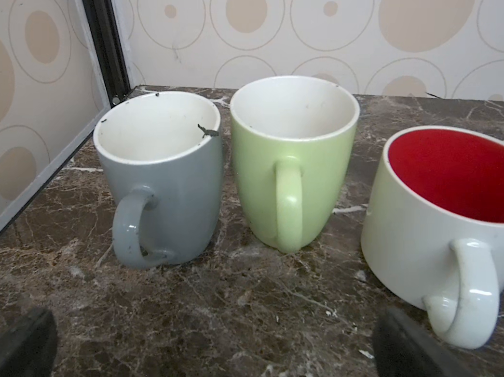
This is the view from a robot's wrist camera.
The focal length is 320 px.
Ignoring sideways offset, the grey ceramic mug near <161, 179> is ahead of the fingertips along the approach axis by 9.2cm.
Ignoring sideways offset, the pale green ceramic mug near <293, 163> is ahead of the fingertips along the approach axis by 9.4cm.
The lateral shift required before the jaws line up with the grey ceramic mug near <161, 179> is 2.7cm to the left.
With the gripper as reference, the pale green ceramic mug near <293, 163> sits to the right.
